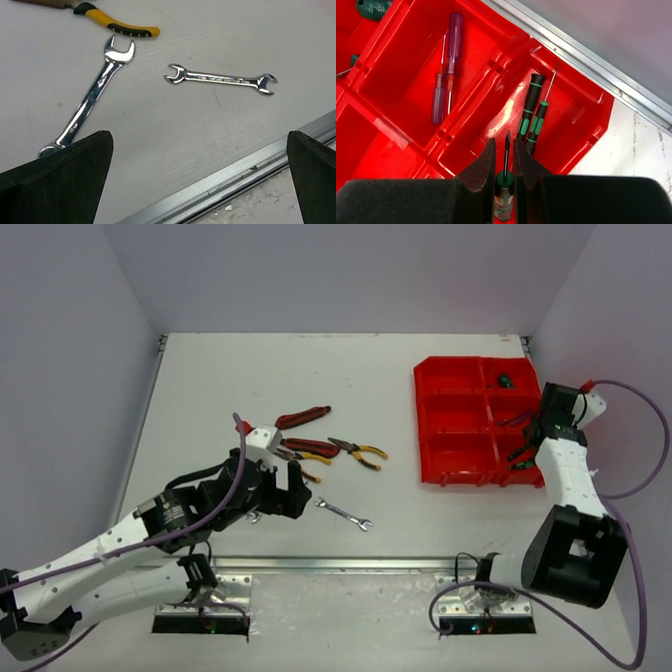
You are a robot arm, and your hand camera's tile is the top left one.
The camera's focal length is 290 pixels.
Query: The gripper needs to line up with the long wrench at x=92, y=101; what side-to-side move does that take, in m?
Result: left by 0.125 m
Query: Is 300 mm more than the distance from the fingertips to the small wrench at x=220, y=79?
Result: yes
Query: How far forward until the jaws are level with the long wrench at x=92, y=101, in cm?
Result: about 12.7 cm
